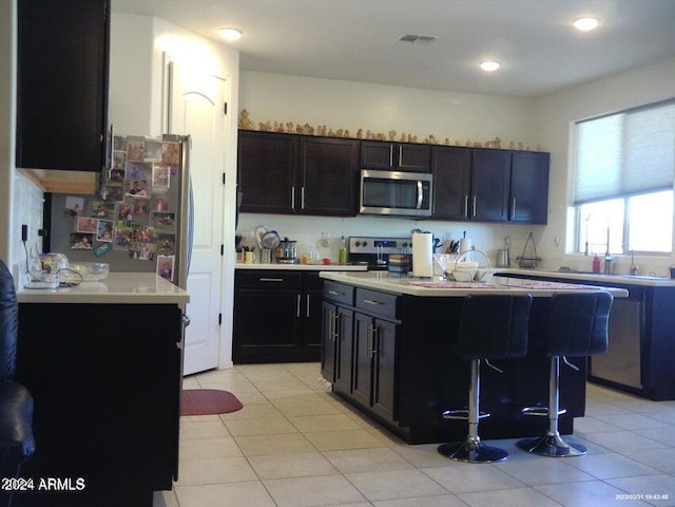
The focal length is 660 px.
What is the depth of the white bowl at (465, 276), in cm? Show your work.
Opposite edges: (450, 274), (476, 274)
Actual size ~ 14.8 cm
Size in pixels = 476 - 450 = 26 px
Distance = focal length * actual size / size in pixels = 660 * 14.8 / 26 = 375.7 cm
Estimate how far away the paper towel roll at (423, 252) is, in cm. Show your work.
Opposite edges: (422, 232), (422, 277)
Actual size ~ 27.5 cm
Size in pixels = 277 - 232 = 45 px
Distance = focal length * actual size / size in pixels = 660 * 27.5 / 45 = 403.3 cm
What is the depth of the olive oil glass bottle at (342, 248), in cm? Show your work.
Opposite edges: (344, 235), (342, 264)
Actual size ~ 28.3 cm
Size in pixels = sqrt((344 - 342)**2 + (264 - 235)**2) = 29 px
Distance = focal length * actual size / size in pixels = 660 * 28.3 / 29 = 644.1 cm
